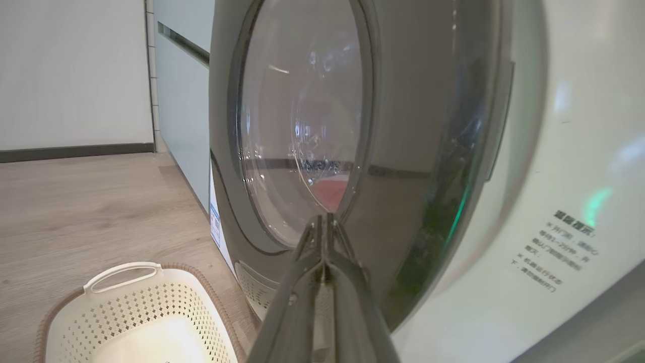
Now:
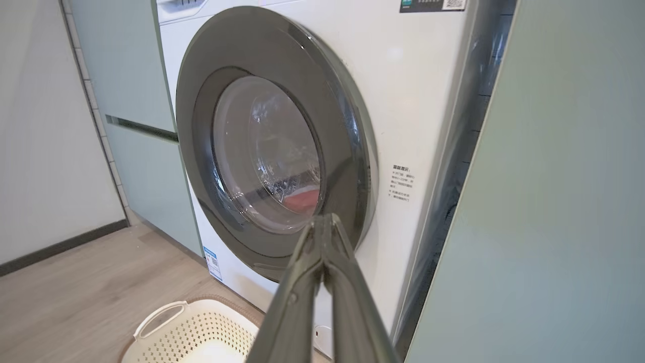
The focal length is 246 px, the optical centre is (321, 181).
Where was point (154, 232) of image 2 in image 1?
[175, 166]
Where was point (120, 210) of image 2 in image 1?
[149, 133]
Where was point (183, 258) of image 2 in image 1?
[192, 205]
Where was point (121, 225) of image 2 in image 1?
[146, 148]
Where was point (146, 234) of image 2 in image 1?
[168, 166]
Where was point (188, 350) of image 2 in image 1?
[151, 317]
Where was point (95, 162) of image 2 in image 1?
[137, 76]
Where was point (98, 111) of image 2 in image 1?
[152, 16]
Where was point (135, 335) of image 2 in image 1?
[86, 286]
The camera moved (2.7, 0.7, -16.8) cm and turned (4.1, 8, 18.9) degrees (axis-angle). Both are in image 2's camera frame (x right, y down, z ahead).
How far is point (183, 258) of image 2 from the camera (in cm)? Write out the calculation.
In image 1: (192, 205)
Lens distortion: small
Without the rotation = (192, 205) rotated by (-4.1, -8, -18.9) degrees = (162, 276)
Parallax in x = 162 - 183 = -21 px
Pixels from centre = 162 - 321 = -159 px
Depth = (focal length * move right - pixels from centre * move ahead) / parallax = (246 * 2.7 - (-159) * (-16.8)) / (-21) = (664.2 - 2671.2) / (-21) = -2007 / (-21) = 95.6 cm
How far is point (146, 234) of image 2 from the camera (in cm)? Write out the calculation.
In image 1: (168, 166)
Lens distortion: small
Without the rotation = (168, 166) rotated by (-4.1, -8, -18.9) degrees = (122, 245)
Parallax in x = 122 - 146 = -24 px
Pixels from centre = 122 - 321 = -199 px
Depth = (focal length * move right - pixels from centre * move ahead) / parallax = (246 * 2.7 - (-199) * (-16.8)) / (-24) = (664.2 - 3343.2) / (-24) = -2679 / (-24) = 111.6 cm
